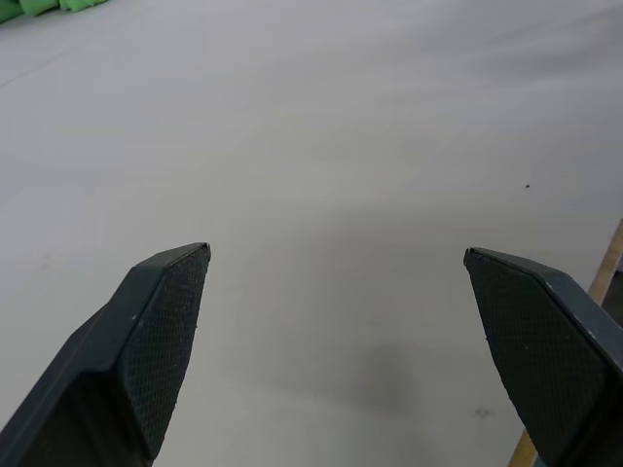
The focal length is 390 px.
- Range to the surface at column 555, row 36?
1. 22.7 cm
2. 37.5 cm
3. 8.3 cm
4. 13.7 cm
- 1.
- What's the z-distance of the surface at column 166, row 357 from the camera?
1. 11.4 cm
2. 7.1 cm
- 2.
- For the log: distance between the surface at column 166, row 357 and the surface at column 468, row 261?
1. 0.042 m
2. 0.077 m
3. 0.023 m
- 2.
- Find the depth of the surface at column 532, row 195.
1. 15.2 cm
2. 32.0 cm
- 1.
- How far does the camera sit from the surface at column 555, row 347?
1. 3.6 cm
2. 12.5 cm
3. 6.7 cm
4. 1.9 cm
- 3.
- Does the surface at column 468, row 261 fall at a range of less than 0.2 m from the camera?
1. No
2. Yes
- 2.
